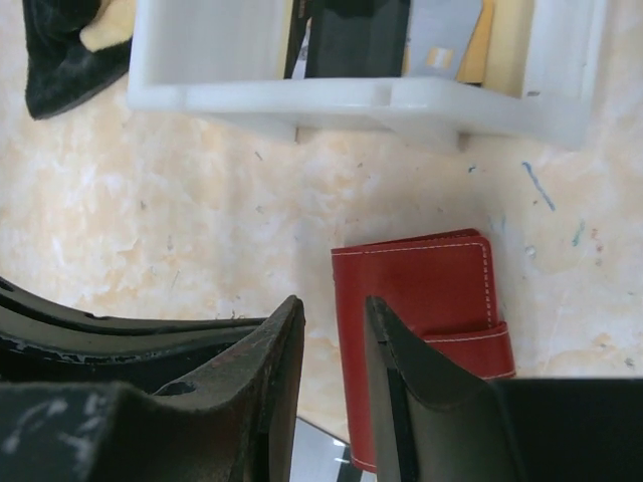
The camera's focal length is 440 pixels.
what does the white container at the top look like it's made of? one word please plastic
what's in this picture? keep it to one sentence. a gripper's dark fingers are over a stained, pale surface with a folded item that looks like a wallet, a plastic container holding some flat things, and a few other dark objects around the edges.
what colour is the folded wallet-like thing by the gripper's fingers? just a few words dark red
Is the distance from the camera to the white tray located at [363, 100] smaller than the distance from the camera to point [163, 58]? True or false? True.
